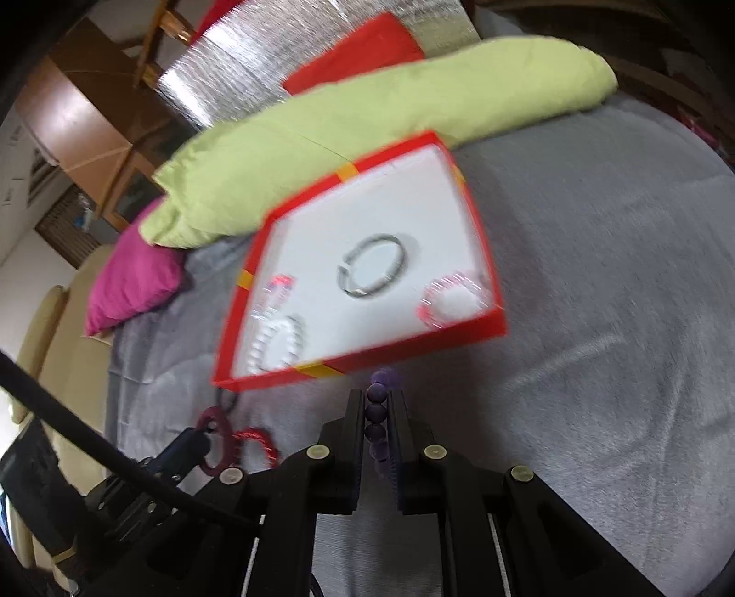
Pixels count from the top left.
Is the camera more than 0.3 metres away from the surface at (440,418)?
nope
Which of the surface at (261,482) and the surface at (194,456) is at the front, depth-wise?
surface at (261,482)
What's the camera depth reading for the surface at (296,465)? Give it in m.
0.072
